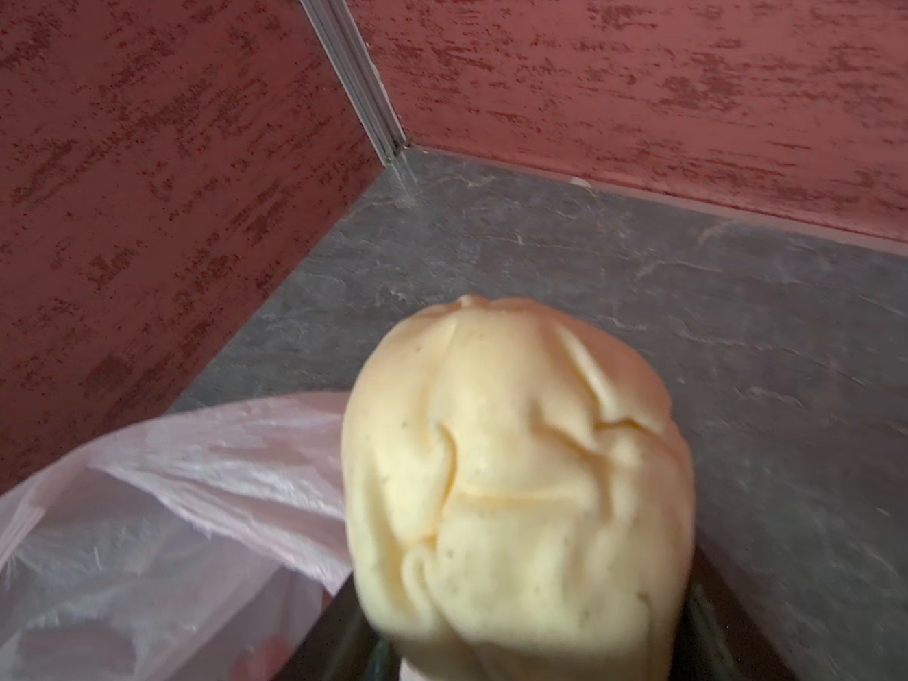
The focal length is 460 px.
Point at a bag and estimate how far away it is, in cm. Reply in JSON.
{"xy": [123, 528], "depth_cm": 20.8}
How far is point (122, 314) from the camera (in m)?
0.46
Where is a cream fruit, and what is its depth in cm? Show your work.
Position in the image: (515, 492)
Endpoints: (345, 502), (694, 502)
Size in the image = 694 − 345 = 349 px
True size ≈ 5.7 cm
Distance from the camera = focal length × true size / size in the image = 460 × 5.7 / 349 = 7.5 cm
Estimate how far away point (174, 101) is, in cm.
45.0
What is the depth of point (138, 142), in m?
0.43
